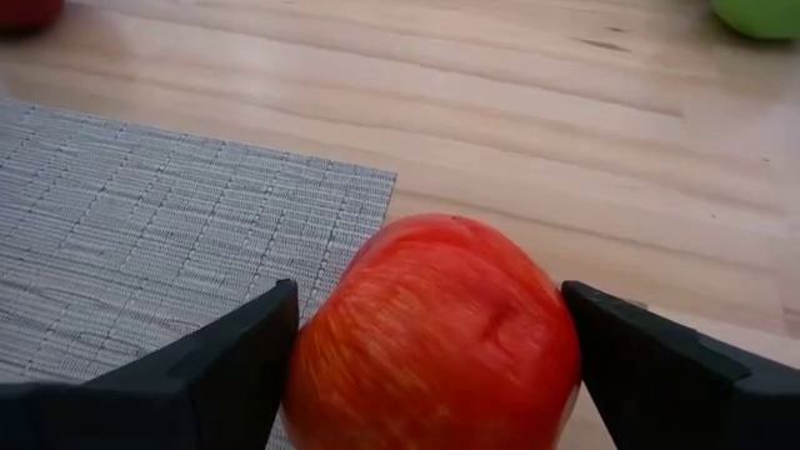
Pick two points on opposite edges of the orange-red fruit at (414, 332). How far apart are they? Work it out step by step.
Physical size ≈ 5.9 cm
Edge pixels: (300, 332), (575, 332)
Size in the image = 575 - 300 = 275 px
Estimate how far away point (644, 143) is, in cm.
19.9
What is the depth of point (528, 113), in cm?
20.9
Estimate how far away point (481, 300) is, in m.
0.082
